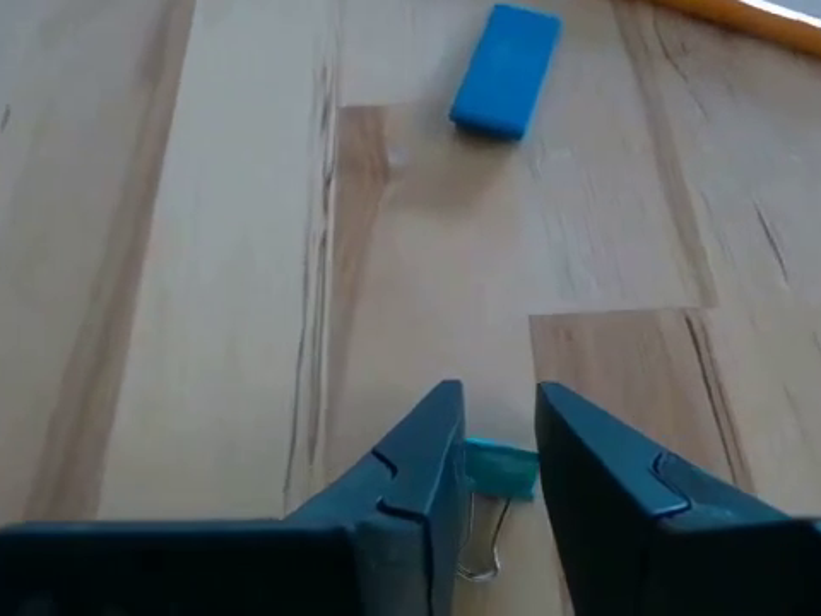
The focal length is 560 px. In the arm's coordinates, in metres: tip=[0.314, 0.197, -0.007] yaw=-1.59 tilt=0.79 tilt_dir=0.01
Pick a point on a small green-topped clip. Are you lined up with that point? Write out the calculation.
Small green-topped clip: pixel (502, 464)
Spot straight below the gripper: (507, 402)
Offset right in the picture ≈ -0.002 m
Offset up in the picture ≈ -0.012 m
Picture right, in the arm's axes = (cos(yaw), sin(yaw)) = (cos(-1.59), sin(-1.59)) = (-0.019, -1.000)
Picture up, in the arm's axes = (-sin(yaw), cos(yaw)) = (1.000, -0.019)
Move = offset right × picture right + offset up × picture up = -0.002 × (-0.019, -1.000) + (-0.012) × (1.000, -0.019) = (-0.012, 0.002) m
New position = tip + move = (0.314, 0.197) + (-0.012, 0.002) = (0.302, 0.199) m
Distance to move = √((-0.012)² + 0.002²) = 0.012 m
Lined up (within 0.02 m)? 0.012 < 0.02, so yes
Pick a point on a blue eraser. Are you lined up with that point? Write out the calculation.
Blue eraser: pixel (508, 62)
Spot straight below the gripper: (507, 402)
Offset right in the picture ≈ 0.004 m
Offset up in the picture ≈ 0.089 m
Picture right, in the arm's axes = (cos(yaw), sin(yaw)) = (cos(-1.59), sin(-1.59)) = (-0.019, -1.000)
Picture up, in the arm's axes = (-sin(yaw), cos(yaw)) = (1.000, -0.019)
Move = offset right × picture right + offset up × picture up = 0.004 × (-0.019, -1.000) + 0.089 × (1.000, -0.019) = (0.089, -0.006) m
New position = tip + move = (0.314, 0.197) + (0.089, -0.006) = (0.403, 0.191) m
Distance to move = √(0.089² + (-0.006)²) = 0.089 m
Lined up (within 0.02 m)? 0.089 ≥ 0.02, so no
